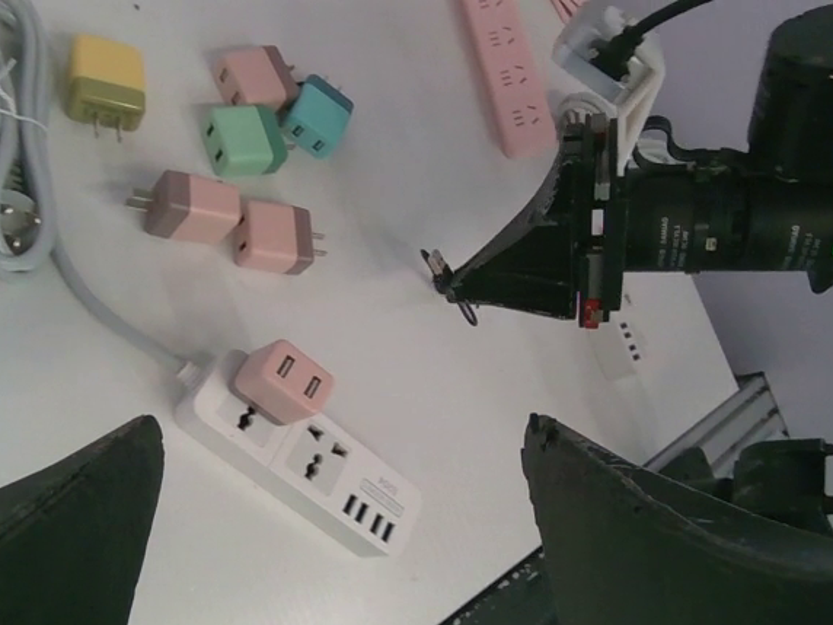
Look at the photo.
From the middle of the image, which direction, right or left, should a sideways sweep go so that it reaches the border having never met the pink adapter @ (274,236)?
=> right
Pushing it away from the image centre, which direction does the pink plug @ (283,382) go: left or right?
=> left
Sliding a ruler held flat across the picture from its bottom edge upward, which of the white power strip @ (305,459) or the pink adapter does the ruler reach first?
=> the white power strip
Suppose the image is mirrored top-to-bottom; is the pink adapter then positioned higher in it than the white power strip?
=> no
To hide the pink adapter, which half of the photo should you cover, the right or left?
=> left
